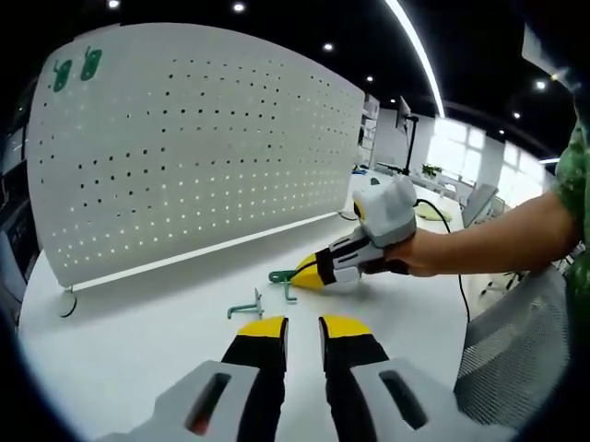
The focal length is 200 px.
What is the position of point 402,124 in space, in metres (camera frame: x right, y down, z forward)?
(1.083, -1.063, 1.660)

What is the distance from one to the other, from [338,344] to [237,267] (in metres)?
0.25

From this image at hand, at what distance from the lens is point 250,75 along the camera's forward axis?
0.23 metres

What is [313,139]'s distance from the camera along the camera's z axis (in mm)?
383

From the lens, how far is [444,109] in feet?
11.00

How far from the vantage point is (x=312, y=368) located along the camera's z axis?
0.16m

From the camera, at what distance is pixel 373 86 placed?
3.67 m

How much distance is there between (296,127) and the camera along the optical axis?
339 mm

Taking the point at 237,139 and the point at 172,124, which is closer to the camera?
the point at 172,124

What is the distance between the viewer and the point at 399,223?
0.675 ft

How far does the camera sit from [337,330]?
3.40 inches

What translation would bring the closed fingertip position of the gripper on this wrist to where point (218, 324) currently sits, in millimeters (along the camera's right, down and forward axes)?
(-93, 65, 67)

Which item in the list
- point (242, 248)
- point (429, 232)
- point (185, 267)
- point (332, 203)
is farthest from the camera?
point (332, 203)

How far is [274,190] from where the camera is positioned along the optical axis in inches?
14.49

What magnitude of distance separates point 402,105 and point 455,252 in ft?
6.65

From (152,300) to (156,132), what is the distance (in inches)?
8.73

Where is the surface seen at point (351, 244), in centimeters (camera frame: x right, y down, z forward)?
(7.3, 2.7, 26.9)

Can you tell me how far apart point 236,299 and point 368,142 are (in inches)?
192.32

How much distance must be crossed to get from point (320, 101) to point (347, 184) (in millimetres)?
261

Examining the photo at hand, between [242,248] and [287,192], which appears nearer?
[242,248]

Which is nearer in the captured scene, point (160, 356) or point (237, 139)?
point (160, 356)

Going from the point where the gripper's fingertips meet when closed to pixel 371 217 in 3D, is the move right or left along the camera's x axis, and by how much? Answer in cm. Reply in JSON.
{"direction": "right", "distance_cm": 8.7}

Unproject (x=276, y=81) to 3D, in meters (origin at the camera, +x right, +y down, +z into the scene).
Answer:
(-0.041, -0.243, 0.263)

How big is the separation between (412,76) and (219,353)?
4890mm

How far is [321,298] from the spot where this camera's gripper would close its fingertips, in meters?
0.15

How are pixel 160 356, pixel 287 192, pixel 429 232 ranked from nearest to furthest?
pixel 160 356
pixel 429 232
pixel 287 192

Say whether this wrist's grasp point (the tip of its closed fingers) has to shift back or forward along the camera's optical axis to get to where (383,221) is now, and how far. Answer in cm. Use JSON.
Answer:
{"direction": "forward", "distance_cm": 8.6}
